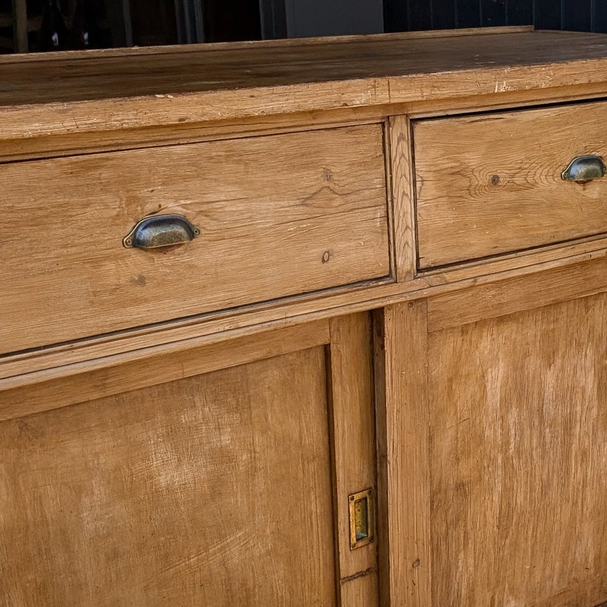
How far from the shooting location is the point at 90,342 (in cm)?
130

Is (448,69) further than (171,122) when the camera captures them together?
Yes

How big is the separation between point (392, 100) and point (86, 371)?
51 centimetres

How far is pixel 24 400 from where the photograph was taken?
132 cm

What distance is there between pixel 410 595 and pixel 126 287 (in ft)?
2.25

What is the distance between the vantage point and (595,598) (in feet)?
6.36

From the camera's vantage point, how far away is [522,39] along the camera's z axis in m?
2.06

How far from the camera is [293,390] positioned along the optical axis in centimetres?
154

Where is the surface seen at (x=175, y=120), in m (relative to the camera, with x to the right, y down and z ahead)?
(-0.14, -0.21, 1.28)

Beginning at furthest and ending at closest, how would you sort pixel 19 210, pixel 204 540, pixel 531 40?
pixel 531 40, pixel 204 540, pixel 19 210

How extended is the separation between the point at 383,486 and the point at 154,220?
0.55 meters

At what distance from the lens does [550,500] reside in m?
1.83

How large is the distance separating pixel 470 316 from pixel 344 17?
4.06ft

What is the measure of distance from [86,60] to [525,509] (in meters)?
1.02

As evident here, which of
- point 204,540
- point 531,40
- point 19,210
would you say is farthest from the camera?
point 531,40

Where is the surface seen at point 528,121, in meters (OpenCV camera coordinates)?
(0.32, -0.26, 1.60)

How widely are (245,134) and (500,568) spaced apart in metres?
0.86

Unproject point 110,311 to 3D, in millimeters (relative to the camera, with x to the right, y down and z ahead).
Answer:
(-223, 10, 1304)

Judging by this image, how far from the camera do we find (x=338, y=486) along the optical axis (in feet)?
5.22

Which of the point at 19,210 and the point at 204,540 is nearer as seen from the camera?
the point at 19,210

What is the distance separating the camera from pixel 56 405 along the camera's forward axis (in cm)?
135

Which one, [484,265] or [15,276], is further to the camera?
[484,265]

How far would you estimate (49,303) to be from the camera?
4.14 ft
